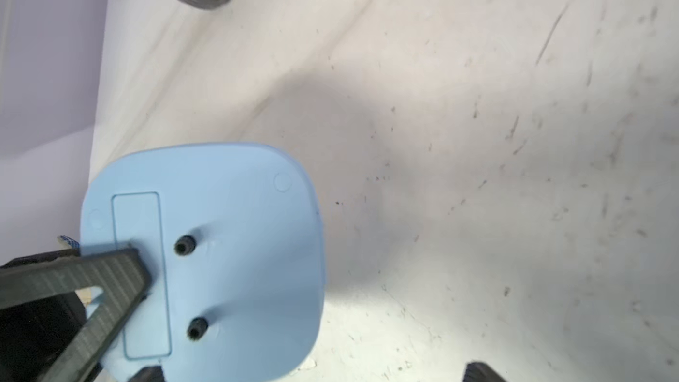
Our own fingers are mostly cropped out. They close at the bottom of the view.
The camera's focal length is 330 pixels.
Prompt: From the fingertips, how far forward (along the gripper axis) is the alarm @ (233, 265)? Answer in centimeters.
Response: Something like 3.3 cm.

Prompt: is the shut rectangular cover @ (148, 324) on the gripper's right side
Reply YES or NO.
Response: NO

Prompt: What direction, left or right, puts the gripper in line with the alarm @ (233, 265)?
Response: The alarm @ (233, 265)? left.

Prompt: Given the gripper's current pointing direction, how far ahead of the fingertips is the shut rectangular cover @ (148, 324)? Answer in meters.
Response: About 0.024 m.

